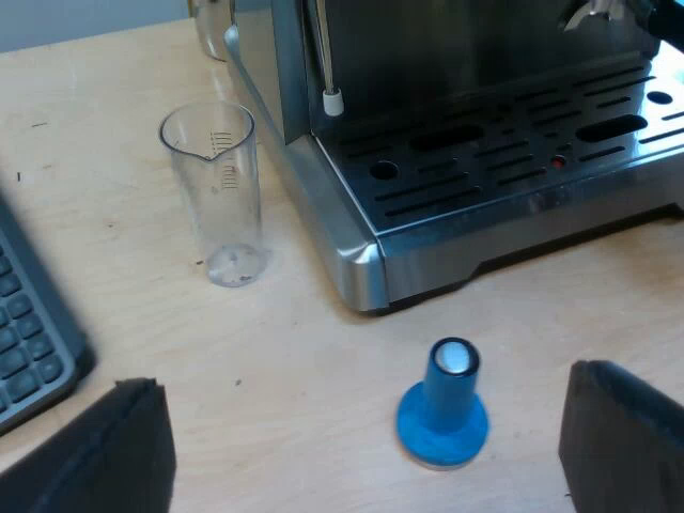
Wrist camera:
From the blue tamper at <444, 406>, how far is the spot at pixel <133, 91> (cm)? Just the number.
43.7
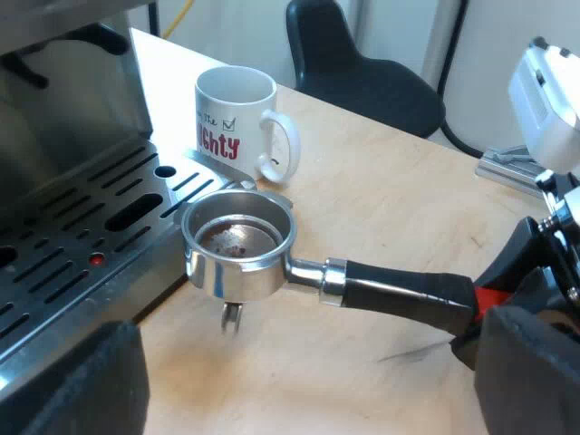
From the holder at <362, 285>, how far is the espresso machine at <72, 118> (cm)? Just the number.
29.1
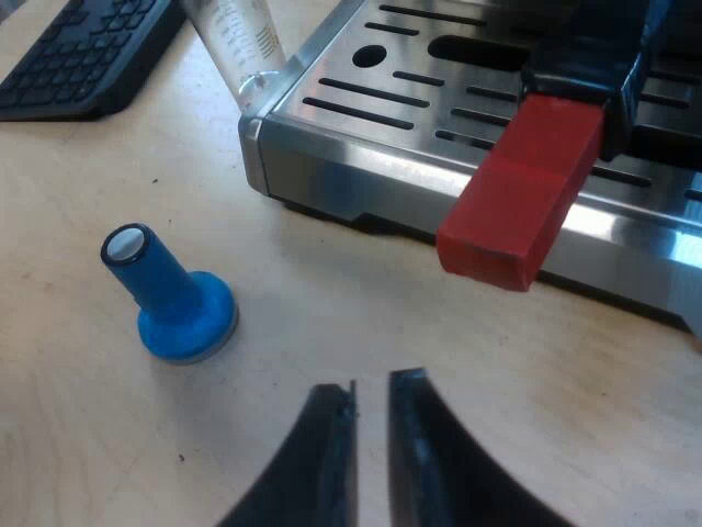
From the espresso machine at <362, 165>, how far is the counter at <329, 318> (cm)? Just the number.
7.8
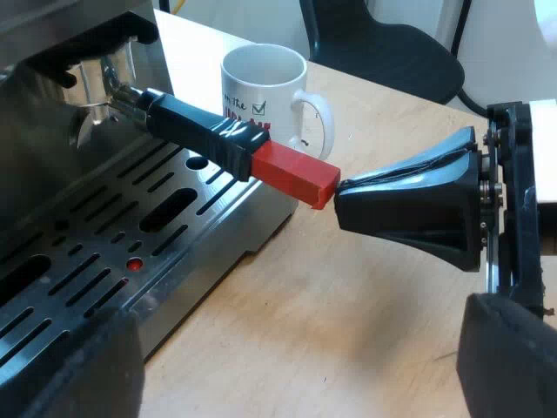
From the spot at pixel <439, 37>, how far is the spot at pixel <406, 340> (cm)? Just the number.
109.3
